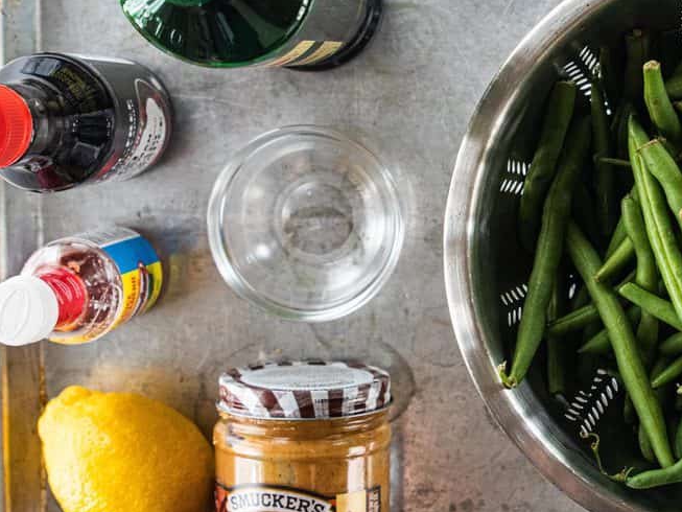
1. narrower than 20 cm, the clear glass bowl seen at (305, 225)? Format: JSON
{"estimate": true}
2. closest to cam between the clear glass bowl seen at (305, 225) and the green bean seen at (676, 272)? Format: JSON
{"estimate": "green bean"}
